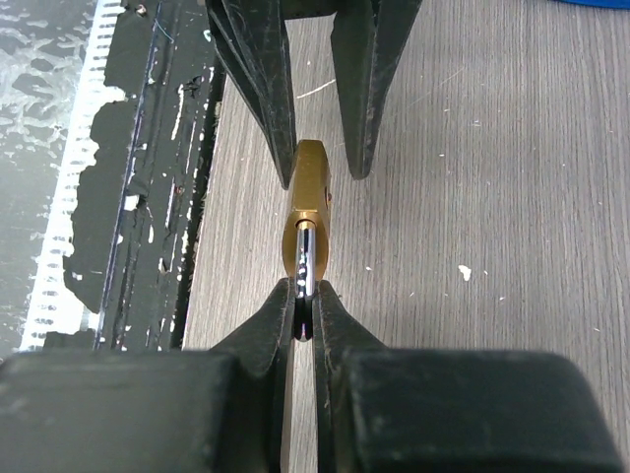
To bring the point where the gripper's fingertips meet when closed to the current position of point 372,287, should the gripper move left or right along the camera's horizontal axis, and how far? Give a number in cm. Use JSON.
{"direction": "right", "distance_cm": 4.5}

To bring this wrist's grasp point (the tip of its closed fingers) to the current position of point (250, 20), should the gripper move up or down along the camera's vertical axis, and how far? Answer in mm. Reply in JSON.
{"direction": "up", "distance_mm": 89}

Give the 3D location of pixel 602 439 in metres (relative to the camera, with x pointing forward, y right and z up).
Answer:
(0.030, 0.023, -0.015)

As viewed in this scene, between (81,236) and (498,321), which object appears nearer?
(498,321)

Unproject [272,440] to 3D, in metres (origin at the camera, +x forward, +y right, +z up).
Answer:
(0.066, -0.006, -0.034)

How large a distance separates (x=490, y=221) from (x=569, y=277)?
0.06 metres

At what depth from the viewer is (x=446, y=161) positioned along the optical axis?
0.886ft

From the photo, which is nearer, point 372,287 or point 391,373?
point 391,373

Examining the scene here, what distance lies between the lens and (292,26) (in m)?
0.32

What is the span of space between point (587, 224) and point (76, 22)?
45.4 centimetres

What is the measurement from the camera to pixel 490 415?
1.21 inches

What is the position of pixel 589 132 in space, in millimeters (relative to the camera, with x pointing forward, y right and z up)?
(256, 187, 72)

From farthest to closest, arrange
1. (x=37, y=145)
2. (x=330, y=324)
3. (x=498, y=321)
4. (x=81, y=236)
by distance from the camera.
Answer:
(x=37, y=145) → (x=81, y=236) → (x=498, y=321) → (x=330, y=324)

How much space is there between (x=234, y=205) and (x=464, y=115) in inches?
7.05

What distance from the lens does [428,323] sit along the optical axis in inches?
9.89

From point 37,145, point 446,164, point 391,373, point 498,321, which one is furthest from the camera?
point 37,145

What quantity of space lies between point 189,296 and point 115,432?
0.894ft

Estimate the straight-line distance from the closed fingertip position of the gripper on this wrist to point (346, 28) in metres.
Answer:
0.11

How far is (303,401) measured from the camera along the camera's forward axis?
0.841ft

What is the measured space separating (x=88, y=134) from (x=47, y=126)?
44 mm

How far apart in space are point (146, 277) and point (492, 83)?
293 millimetres

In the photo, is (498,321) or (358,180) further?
(358,180)

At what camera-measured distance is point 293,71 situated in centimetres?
30.7

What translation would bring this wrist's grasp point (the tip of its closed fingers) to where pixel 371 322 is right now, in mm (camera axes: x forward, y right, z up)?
(109, 43, -37)

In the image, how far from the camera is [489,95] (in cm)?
27.3

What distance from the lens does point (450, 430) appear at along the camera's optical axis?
0.03 m

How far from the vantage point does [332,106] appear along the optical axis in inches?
11.59
